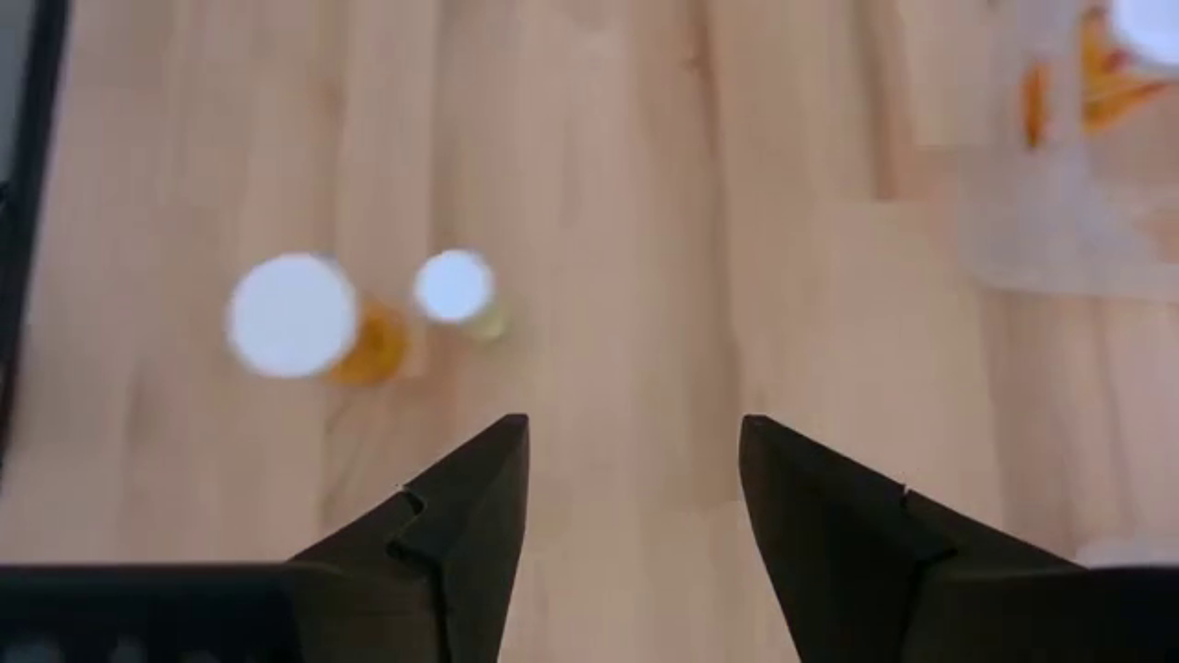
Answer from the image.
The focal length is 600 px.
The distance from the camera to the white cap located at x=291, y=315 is 21 cm.
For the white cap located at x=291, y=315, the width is 5 cm.
